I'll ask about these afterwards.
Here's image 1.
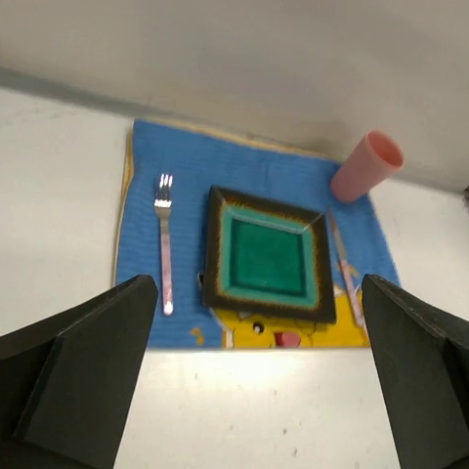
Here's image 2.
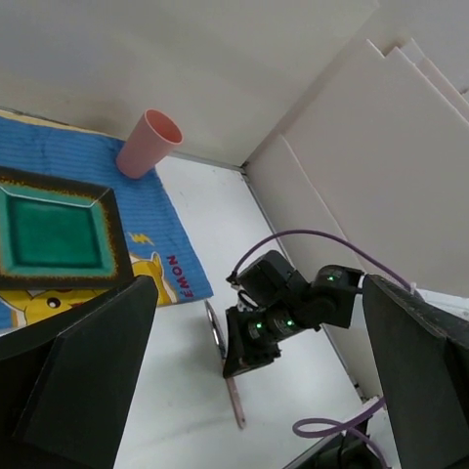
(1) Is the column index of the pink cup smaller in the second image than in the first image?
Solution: Yes.
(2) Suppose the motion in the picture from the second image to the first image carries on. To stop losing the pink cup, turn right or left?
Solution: Right.
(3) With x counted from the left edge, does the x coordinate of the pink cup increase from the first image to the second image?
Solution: No.
